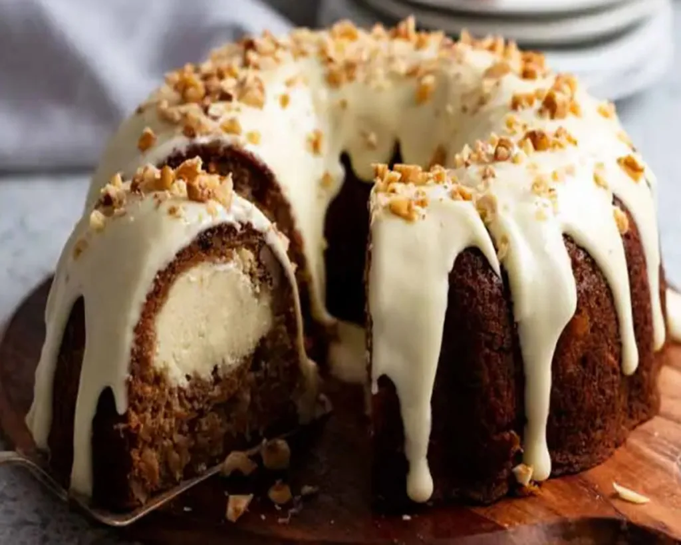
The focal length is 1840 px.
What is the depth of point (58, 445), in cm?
70.6
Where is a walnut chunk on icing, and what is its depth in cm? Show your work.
Location: (210, 189)
Opposite edges: (187, 187), (231, 191)
Span in the image = sqrt((231 - 187)**2 + (191 - 187)**2) = 44 px
True span ~ 1.7 cm
Depth = focal length * true span / span in the image = 1840 * 1.7 / 44 = 71.1 cm
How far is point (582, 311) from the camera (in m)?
0.691
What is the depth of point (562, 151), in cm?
72.7
